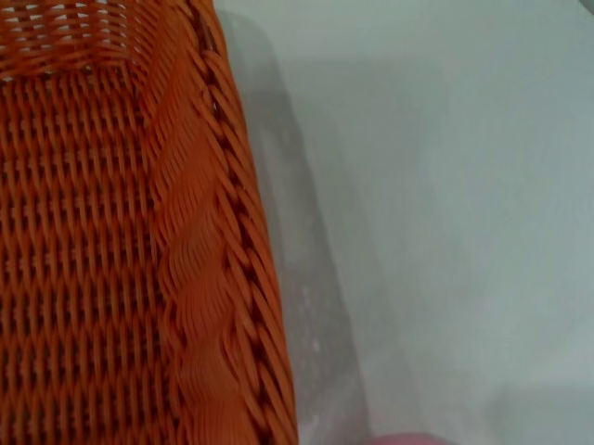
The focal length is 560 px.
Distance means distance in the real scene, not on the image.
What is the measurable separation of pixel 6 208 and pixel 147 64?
87 mm

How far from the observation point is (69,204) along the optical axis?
0.788 ft

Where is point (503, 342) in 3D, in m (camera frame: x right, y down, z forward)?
(0.084, 0.050, 0.238)

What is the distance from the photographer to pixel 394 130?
0.276 metres

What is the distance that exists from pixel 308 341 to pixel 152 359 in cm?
6.2

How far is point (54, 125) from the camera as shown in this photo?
0.842 feet

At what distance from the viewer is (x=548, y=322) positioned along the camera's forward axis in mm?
242

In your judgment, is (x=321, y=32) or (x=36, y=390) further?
(x=321, y=32)

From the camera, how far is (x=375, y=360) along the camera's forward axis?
0.762ft

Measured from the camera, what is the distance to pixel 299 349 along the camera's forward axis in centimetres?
23.2

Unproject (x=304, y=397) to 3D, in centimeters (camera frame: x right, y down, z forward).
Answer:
(0.1, 6.9, 22.5)

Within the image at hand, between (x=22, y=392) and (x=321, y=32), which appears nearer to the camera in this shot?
(x=22, y=392)

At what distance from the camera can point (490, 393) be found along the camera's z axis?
229mm

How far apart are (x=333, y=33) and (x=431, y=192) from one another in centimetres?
10.2

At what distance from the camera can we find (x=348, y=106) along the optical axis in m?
0.281

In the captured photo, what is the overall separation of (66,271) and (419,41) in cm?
20.7
